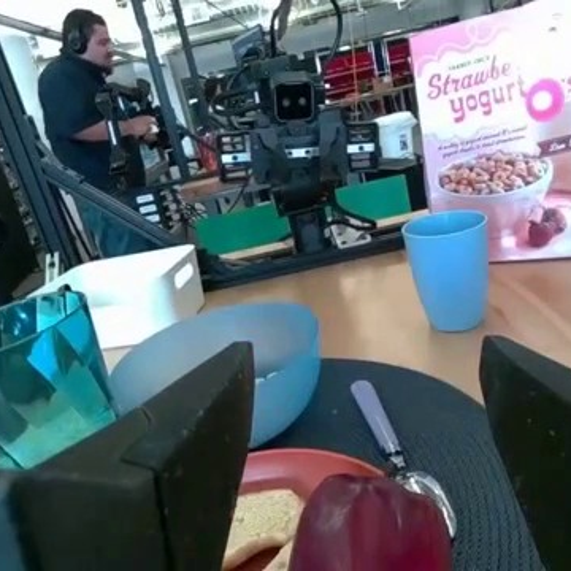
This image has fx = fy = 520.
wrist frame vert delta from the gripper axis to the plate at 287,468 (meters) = down 0.170
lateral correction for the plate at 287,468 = left
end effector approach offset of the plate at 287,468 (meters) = 0.172
